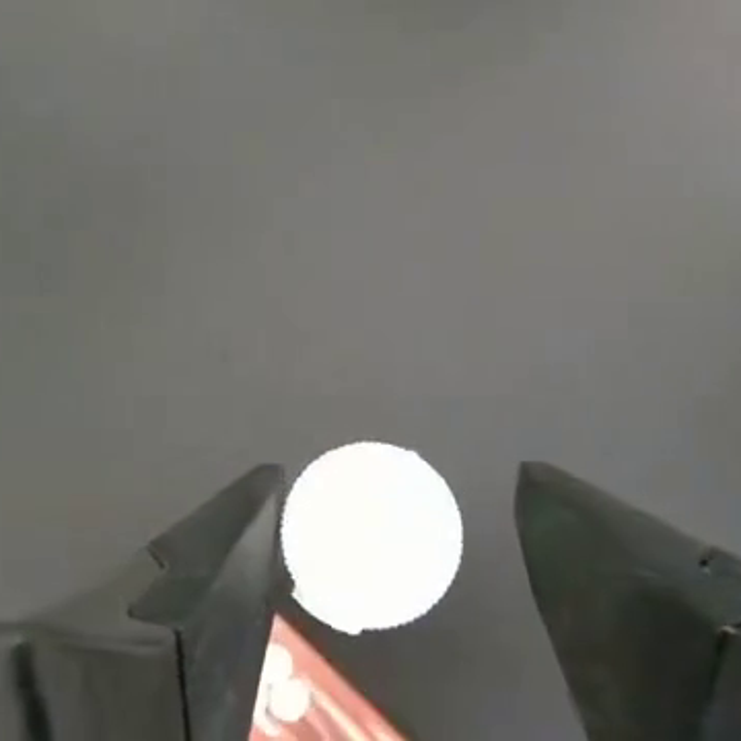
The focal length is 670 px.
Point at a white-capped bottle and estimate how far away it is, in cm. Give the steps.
Location: (371, 534)
Edges: (371, 443), (371, 630)
Span in pixels = 630 − 443 = 187 px
Real span ≈ 2.6 cm
Distance from the camera = focal length × real span ÷ span in pixels = 670 × 2.6 ÷ 187 = 9.3 cm
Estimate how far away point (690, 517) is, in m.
0.162
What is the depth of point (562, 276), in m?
0.177
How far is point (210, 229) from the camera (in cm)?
17.7
